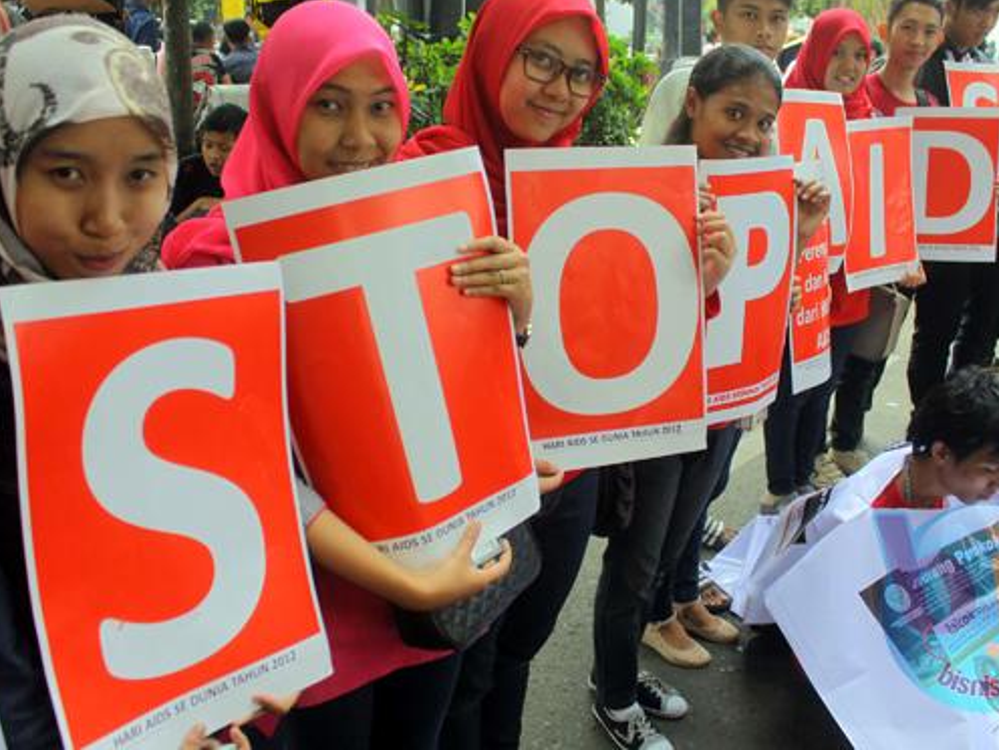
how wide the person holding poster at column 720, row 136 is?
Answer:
About 0.47 m.
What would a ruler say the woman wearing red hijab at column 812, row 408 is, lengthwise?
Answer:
I'd put the woman wearing red hijab at column 812, row 408 at 1.46 m.
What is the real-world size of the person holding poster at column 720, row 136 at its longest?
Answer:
Best guess, 1.36 m.
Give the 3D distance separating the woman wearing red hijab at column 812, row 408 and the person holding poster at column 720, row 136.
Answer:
They're about 1.40 m apart.
